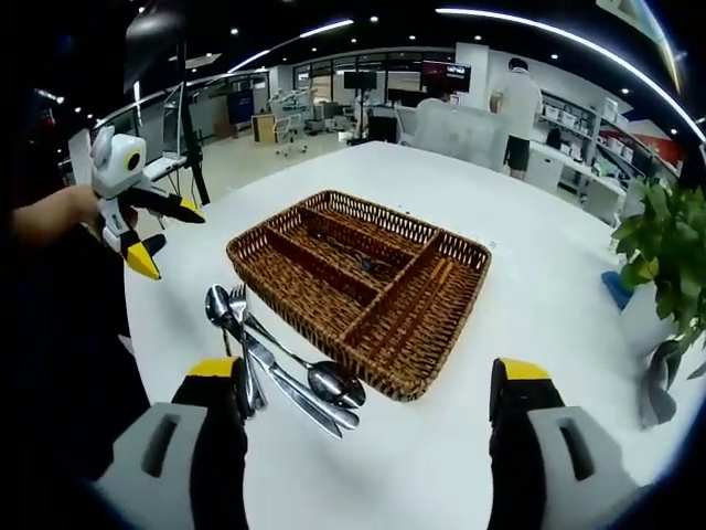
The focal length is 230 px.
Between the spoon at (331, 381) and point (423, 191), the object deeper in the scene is point (423, 191).
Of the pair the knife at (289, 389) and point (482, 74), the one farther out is point (482, 74).
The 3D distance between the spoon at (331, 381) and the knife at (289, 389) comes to 49 millimeters.
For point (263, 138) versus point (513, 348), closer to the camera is point (513, 348).
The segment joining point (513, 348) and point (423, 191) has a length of 470 millimeters.
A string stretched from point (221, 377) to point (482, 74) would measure 4145 millimeters.
